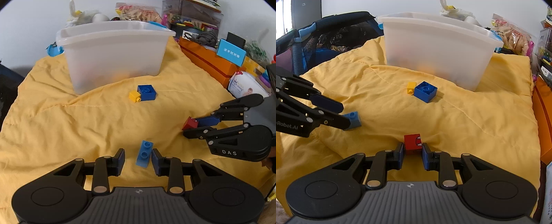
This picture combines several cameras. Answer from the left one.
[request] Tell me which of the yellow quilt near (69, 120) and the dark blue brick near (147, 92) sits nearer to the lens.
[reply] yellow quilt
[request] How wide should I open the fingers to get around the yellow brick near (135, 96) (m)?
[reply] 0.025
